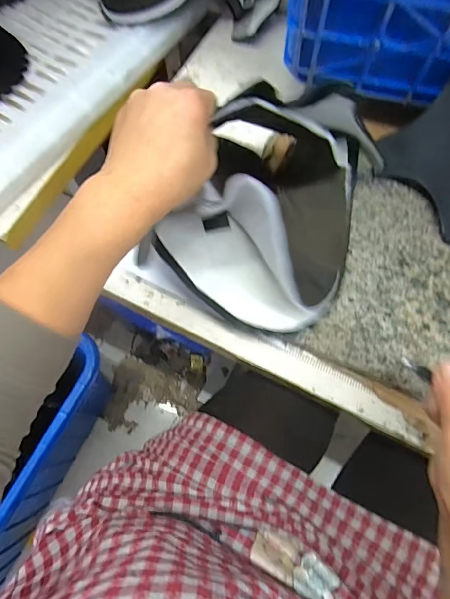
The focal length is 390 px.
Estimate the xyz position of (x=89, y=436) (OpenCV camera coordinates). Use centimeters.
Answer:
(-38.5, 39.0, 110.4)

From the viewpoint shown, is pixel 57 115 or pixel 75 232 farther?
pixel 57 115

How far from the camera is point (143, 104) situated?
0.925 ft

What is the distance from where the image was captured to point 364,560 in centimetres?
42.0

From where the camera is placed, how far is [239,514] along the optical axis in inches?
16.32

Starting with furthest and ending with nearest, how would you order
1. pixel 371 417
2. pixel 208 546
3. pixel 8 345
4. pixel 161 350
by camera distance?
pixel 161 350 → pixel 371 417 → pixel 208 546 → pixel 8 345

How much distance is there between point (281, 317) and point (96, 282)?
20.6 centimetres

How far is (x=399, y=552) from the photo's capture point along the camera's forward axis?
42.2 cm

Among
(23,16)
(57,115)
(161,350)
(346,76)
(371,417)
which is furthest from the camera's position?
(161,350)

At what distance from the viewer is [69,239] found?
0.873 feet

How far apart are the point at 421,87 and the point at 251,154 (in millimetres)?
211

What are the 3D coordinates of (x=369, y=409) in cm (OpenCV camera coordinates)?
(15.5, 11.8, 41.6)

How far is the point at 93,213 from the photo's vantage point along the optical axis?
269 mm

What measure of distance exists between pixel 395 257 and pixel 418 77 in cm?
20.8

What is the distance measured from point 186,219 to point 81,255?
18.7cm

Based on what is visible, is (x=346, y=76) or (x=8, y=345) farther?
(x=346, y=76)

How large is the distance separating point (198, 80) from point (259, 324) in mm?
402

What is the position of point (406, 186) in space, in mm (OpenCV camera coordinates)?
(226, -140, 482)

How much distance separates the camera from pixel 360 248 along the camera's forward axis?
45.4cm

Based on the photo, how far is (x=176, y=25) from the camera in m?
0.585

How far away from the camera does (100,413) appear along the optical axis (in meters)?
1.117

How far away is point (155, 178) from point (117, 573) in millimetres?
265

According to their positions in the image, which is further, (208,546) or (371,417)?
(371,417)
